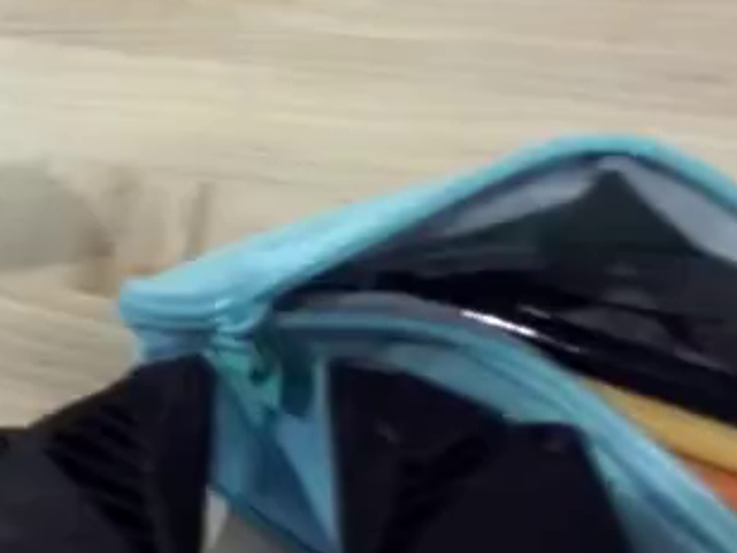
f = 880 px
* **extra depth of the spot at pixel 443,70 over the yellow pen at 709,436 (centimeters):** 6.8
* **deeper of the spot at pixel 245,61 and the spot at pixel 707,367:** spot at pixel 245,61
* **distance from camera to the spot at pixel 309,393 (centimeters):** 19.7
* **measured depth of the spot at pixel 82,34 (centimeters):** 32.5
* **depth at the spot at pixel 185,34 (centimeters):** 31.5
* **line length the yellow pen at 709,436 to the spot at pixel 185,34 (centimeters):** 21.6
